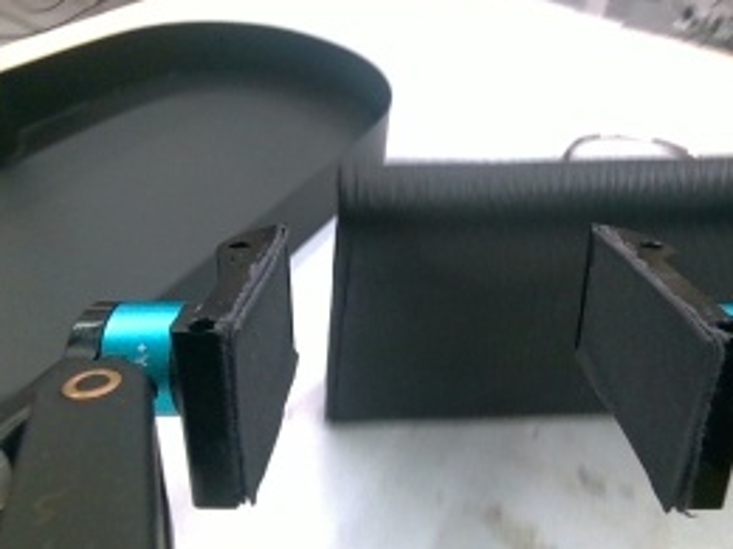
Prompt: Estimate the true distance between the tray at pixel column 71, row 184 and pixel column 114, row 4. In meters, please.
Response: 2.146 m

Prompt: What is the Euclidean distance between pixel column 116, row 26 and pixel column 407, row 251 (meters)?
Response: 0.388 m

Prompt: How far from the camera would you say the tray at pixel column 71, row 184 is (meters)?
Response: 0.262 m

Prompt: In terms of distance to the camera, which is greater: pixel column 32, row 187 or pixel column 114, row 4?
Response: pixel column 114, row 4

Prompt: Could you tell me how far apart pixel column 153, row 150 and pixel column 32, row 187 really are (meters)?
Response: 0.054 m

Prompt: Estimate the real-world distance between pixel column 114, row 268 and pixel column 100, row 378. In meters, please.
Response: 0.166 m

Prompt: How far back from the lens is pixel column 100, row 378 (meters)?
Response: 0.071 m

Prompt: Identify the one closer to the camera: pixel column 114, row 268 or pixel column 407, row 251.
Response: pixel column 407, row 251

